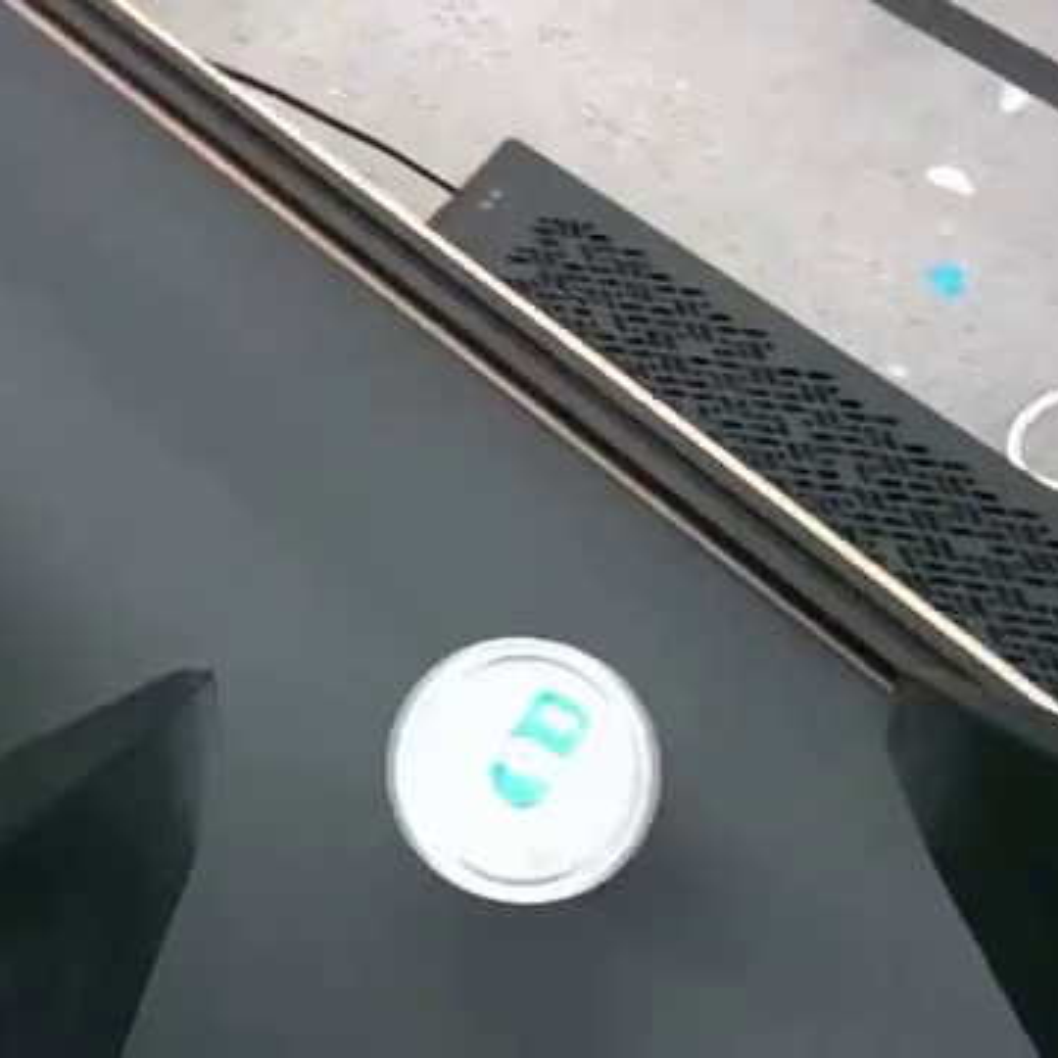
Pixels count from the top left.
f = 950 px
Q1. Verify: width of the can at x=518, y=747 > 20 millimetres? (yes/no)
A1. Yes.

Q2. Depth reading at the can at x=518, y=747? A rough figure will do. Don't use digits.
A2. One hundred ninety-four millimetres.

